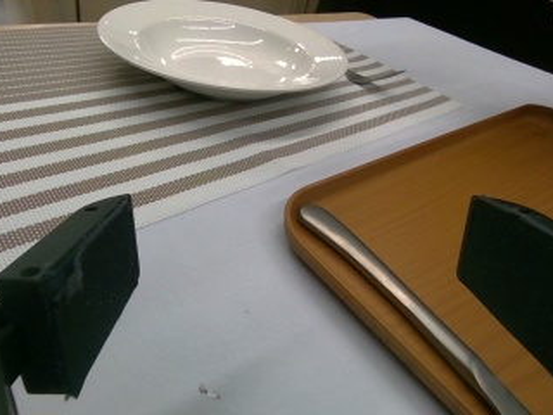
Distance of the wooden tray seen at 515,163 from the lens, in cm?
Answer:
31.2 centimeters.
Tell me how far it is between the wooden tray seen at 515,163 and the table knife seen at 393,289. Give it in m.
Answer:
0.208 meters.
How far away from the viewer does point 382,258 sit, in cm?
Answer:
20.0 centimeters.
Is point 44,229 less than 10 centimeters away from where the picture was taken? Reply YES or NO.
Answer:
NO.
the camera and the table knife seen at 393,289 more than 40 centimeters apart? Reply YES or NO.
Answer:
NO.
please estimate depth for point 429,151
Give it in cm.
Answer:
29.3 centimeters.
